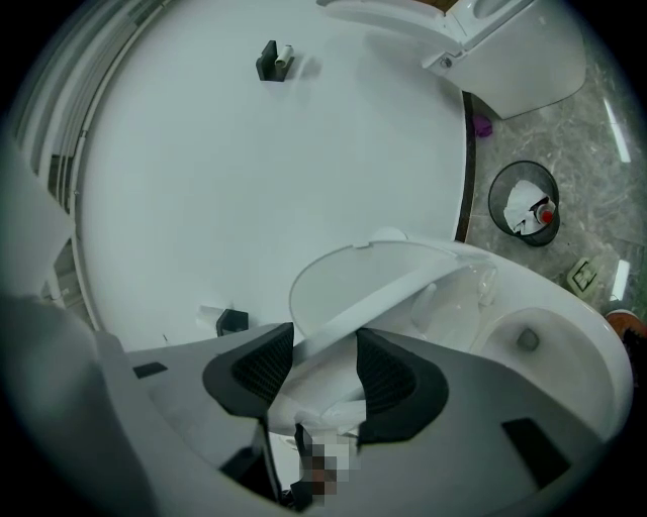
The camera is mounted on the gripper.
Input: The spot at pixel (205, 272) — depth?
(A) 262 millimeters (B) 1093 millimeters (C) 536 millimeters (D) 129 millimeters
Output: (C)
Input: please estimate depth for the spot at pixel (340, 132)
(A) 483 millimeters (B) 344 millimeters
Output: (A)
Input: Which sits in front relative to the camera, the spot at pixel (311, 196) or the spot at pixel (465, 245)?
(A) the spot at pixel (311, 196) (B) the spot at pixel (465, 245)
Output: (B)
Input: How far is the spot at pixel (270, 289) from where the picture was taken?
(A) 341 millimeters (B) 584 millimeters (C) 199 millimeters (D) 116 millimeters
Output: (B)
